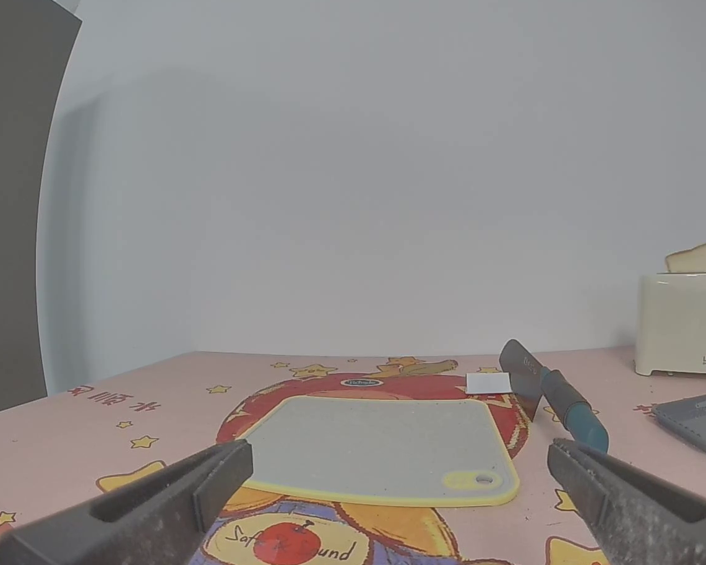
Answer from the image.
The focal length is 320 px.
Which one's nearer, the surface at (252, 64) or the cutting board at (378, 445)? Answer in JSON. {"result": "cutting board at (378, 445)"}
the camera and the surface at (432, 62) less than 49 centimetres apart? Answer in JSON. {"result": false}
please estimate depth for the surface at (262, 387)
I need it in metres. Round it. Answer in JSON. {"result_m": 0.47}
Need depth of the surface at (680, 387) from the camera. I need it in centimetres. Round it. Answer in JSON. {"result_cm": 29}
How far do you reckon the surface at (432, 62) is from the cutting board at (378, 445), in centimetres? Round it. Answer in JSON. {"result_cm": 76}
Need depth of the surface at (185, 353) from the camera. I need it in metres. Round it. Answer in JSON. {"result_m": 0.74}
